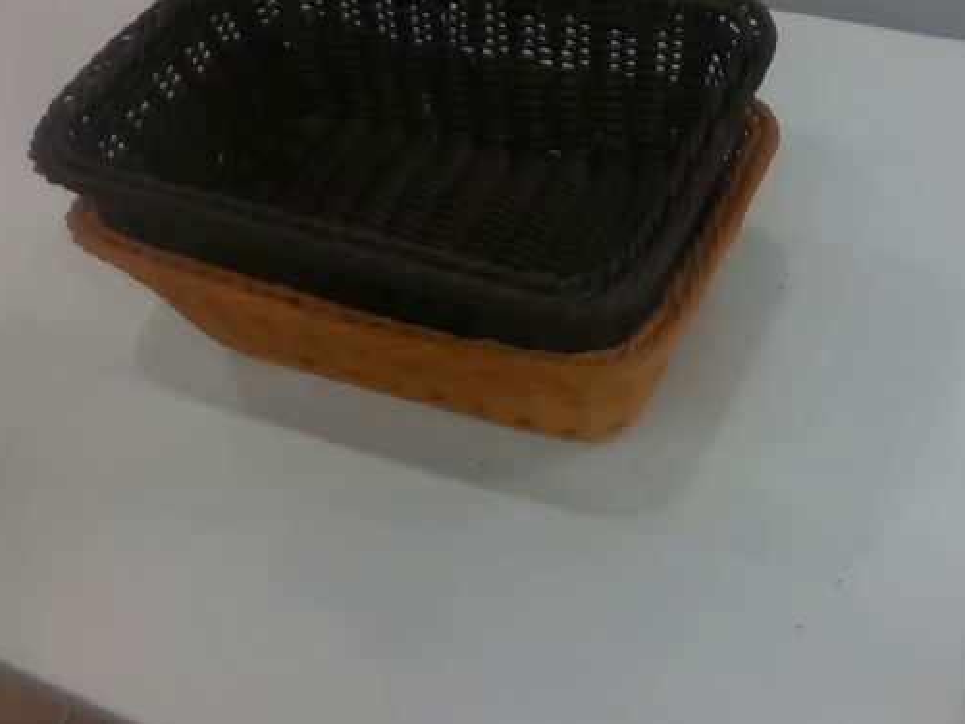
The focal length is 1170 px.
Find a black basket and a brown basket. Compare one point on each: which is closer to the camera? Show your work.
Black basket: pixel (434, 129), depth ~ 66.0 cm
Brown basket: pixel (453, 368), depth ~ 49.6 cm
Compare the depths: 49.6 < 66.0
Closer to the camera: brown basket
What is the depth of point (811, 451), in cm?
53.2
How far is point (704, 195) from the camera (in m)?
0.48
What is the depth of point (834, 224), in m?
0.63
